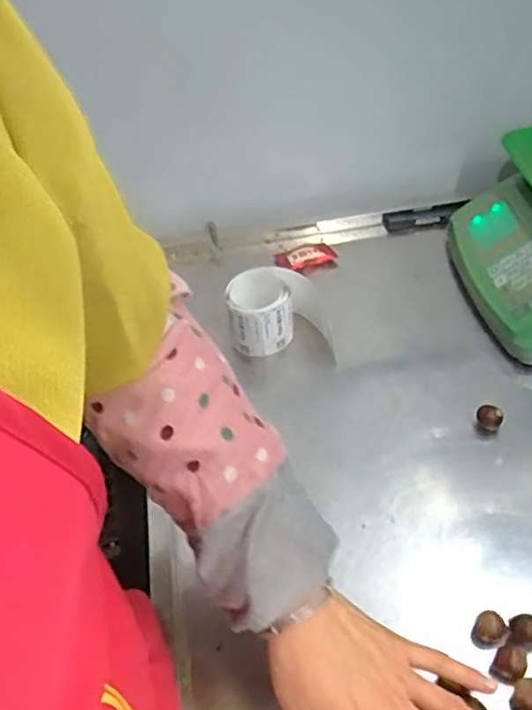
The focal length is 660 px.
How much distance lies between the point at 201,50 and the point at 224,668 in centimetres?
66.8

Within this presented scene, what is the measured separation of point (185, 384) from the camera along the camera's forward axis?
0.405 meters

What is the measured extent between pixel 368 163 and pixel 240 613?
2.098ft

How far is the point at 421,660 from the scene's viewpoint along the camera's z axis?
0.469m

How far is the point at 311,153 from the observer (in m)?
0.880

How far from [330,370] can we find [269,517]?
308 mm

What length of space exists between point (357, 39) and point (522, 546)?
547 millimetres

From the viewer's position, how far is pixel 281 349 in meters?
0.716

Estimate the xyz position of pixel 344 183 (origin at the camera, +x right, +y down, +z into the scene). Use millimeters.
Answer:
(109, -238, 908)

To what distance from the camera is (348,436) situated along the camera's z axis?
0.641 m

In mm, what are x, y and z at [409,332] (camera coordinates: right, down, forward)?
(158, -25, 731)

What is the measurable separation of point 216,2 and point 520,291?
1.556ft

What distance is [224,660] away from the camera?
51.0 cm

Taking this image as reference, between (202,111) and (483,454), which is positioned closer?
(483,454)

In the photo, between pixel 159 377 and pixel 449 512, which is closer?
pixel 159 377

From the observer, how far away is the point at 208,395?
411mm

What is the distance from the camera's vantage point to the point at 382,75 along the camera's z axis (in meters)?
0.771

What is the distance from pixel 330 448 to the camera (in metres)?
0.633

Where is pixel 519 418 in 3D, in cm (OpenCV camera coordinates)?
(24.2, 6.0, 64.1)

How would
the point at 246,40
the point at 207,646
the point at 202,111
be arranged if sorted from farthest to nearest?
1. the point at 202,111
2. the point at 246,40
3. the point at 207,646

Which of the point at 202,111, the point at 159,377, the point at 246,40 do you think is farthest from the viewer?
the point at 202,111

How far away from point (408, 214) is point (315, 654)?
0.572m

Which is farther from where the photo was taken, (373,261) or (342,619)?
(373,261)
